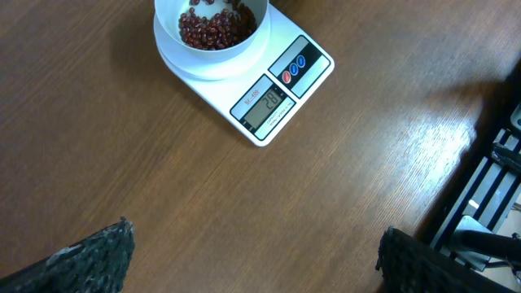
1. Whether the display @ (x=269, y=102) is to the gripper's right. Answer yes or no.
Yes
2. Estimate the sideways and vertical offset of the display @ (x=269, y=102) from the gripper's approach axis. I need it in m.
Right 0.010 metres, down 0.024 metres
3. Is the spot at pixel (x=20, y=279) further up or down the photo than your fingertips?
Down
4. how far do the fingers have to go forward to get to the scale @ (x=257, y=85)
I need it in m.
~0.260 metres
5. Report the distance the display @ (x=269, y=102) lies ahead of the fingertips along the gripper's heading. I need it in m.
~0.251 metres
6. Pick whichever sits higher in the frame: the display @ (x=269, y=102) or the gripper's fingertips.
The display @ (x=269, y=102)
